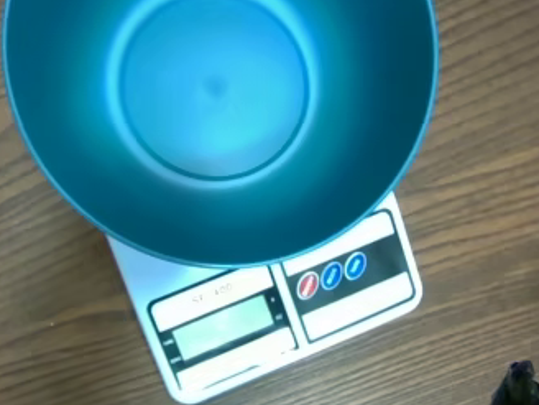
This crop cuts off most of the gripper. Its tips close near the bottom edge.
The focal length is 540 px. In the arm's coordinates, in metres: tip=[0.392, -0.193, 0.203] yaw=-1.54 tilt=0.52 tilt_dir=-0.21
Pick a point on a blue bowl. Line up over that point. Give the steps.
Blue bowl: at (221, 37)
Going straight down, the gripper lands at: (192, 292)
Gap right in the image ≈ 0.011 m
Gap up in the image ≈ 0.128 m
Image right, in the arm's axes = (cos(yaw), sin(yaw)) = (cos(-1.54), sin(-1.54)) = (0.031, -1.000)
Image up, in the arm's axes = (-sin(yaw), cos(yaw)) = (1.000, 0.031)
Move = gap right · image right + gap up · image up = 0.011 · (0.031, -1.000) + 0.128 · (1.000, 0.031) = (0.128, -0.007) m
Target = tip + move = (0.392, -0.193) + (0.128, -0.007) = (0.520, -0.200) m
Length of the move = √(0.128² + (-0.007)²) = 0.128 m
Lined up to begin with (within 0.02 m)? 0.128 ≥ 0.02, so no
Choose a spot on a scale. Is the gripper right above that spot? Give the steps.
Scale: at (232, 321)
Going straight down, the gripper lands at: (192, 292)
Gap right in the image ≈ 0.021 m
Gap up in the image ≈ -0.017 m
Image right, in the arm's axes = (cos(yaw), sin(yaw)) = (cos(-1.54), sin(-1.54)) = (0.031, -1.000)
Image up, in the arm's axes = (-sin(yaw), cos(yaw)) = (1.000, 0.031)
Move = gap right · image right + gap up · image up = 0.021 · (0.031, -1.000) + (-0.017) · (1.000, 0.031) = (-0.016, -0.022) m
Target = tip + move = (0.392, -0.193) + (-0.016, -0.022) = (0.376, -0.215) m
Length of the move = √((-0.016)² + (-0.022)²) = 0.027 m
Lined up (within 0.02 m)? 0.027 ≥ 0.02, so no
